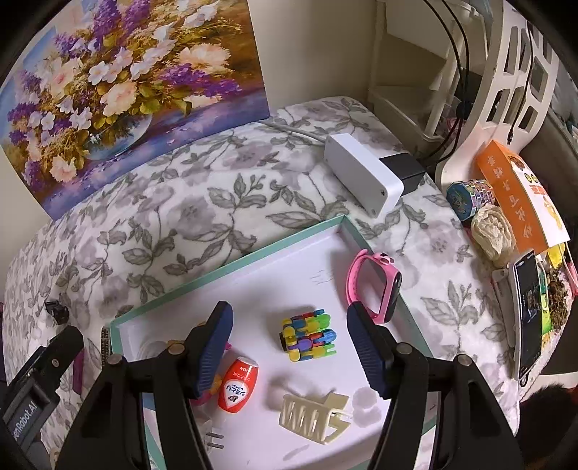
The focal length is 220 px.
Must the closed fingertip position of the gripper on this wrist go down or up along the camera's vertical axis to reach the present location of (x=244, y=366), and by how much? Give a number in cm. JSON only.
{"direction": "down", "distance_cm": 6.4}

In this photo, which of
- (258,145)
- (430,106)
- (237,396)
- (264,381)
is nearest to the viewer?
(237,396)

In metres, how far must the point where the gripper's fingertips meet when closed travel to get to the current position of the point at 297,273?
0.094

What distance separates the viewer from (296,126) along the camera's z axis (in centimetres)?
33.1

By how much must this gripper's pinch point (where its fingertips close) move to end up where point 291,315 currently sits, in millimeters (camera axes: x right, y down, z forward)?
(3, 27, 75)

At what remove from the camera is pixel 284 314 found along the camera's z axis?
20.5 cm

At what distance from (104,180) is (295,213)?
1.307ft

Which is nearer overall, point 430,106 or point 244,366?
point 244,366

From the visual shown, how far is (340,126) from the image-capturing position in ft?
1.070

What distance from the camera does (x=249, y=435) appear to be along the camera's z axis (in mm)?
153

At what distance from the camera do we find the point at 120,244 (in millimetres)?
258

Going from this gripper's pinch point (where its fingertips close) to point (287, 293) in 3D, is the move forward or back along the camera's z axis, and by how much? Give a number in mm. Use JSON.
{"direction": "forward", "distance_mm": 85}

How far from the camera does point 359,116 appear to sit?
1.112 ft

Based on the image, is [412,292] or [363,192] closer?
[412,292]

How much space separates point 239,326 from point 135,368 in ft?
0.475

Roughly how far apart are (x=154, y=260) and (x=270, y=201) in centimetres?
16.6

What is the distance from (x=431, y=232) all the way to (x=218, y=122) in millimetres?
370

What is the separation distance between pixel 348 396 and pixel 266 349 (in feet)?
0.287

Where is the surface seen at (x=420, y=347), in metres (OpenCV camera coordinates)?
(0.122, 0.091, 0.162)

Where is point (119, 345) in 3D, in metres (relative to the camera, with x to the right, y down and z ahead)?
(-0.191, 0.109, 0.179)

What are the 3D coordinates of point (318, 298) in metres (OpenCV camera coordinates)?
(0.029, 0.048, 0.209)

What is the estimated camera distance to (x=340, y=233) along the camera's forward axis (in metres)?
0.237

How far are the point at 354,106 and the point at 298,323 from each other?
0.405 meters

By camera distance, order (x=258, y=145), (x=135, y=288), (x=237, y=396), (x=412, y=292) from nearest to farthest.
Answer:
(x=237, y=396) → (x=412, y=292) → (x=135, y=288) → (x=258, y=145)

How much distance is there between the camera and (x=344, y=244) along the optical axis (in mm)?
232

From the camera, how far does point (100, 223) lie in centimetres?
28.3

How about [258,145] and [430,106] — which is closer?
[258,145]
